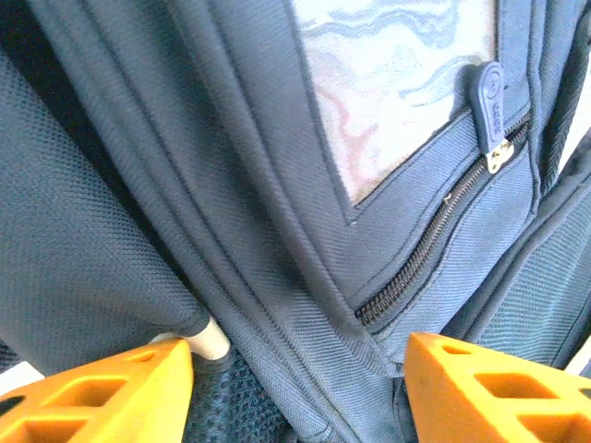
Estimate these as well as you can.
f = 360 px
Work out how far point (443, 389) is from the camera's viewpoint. Relative to the camera, point (443, 389) sits at a depth of 2.8 inches.
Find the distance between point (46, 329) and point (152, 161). The distance from point (46, 329) to point (152, 161) is 1.6 inches.
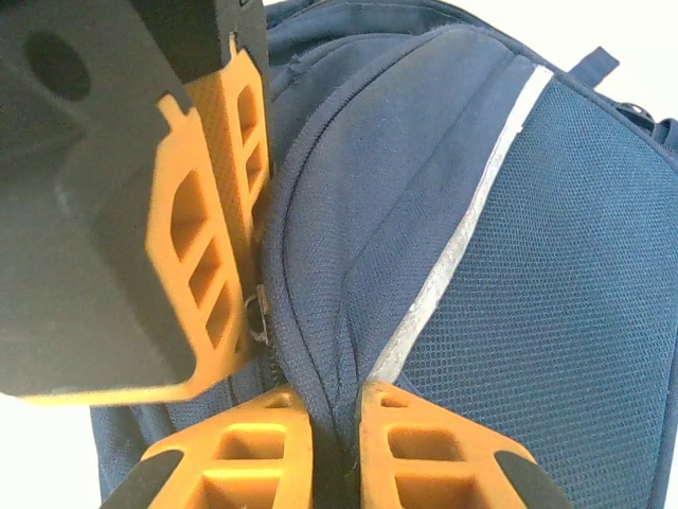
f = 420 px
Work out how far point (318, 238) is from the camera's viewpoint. Relative to the camera, point (318, 238) sits at a depth of 3.9 inches.
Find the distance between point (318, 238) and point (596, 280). The distance from point (318, 238) to point (596, 280) is 4.5 inches.
